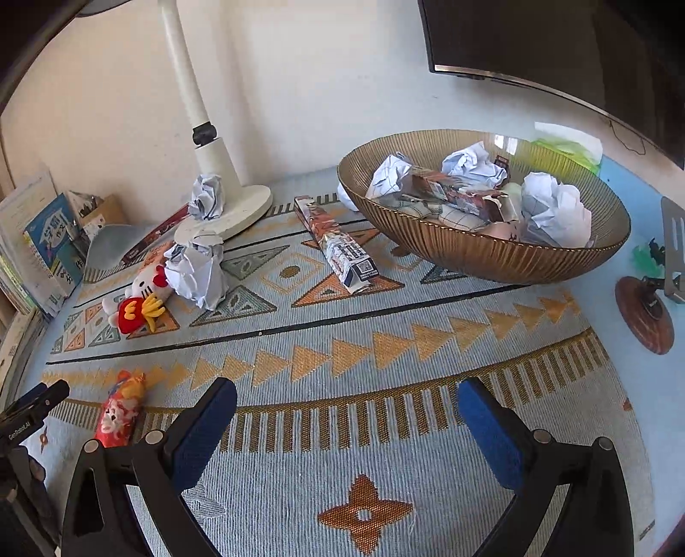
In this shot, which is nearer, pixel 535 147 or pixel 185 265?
pixel 185 265

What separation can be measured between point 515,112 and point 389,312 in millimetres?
463

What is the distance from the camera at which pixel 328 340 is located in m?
0.175

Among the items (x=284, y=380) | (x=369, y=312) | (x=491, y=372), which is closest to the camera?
(x=491, y=372)

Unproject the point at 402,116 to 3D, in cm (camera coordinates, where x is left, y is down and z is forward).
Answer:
(-9.1, -29.9, 33.8)

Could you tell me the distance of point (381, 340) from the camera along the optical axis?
0.168 m

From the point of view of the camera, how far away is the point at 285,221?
0.989 feet

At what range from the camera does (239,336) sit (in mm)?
189

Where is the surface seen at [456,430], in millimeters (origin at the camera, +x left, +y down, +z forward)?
(-58, 67, 119)

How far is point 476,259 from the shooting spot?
125mm

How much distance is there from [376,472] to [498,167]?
0.789ft

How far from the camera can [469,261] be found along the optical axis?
0.427 feet

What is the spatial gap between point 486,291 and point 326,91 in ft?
1.189

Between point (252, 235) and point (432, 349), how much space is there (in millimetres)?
241

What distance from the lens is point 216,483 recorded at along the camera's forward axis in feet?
0.375

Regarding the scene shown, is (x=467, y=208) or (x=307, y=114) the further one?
(x=307, y=114)

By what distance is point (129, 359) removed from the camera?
0.191m

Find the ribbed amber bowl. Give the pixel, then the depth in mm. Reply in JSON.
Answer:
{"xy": [480, 253], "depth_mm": 118}

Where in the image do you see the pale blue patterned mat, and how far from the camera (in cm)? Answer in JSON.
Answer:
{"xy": [385, 351], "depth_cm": 16.1}
